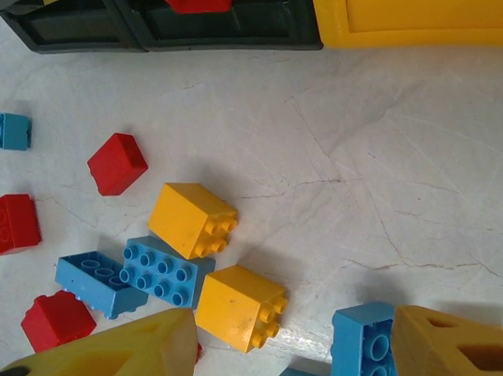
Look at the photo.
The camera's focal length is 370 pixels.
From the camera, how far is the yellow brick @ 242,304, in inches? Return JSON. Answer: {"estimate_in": 7.9}
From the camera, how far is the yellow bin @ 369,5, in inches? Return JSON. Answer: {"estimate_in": 6.3}
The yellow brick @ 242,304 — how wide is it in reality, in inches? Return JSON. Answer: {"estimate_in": 2.0}
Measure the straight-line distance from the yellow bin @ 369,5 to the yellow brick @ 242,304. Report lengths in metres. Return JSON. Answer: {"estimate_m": 0.161}
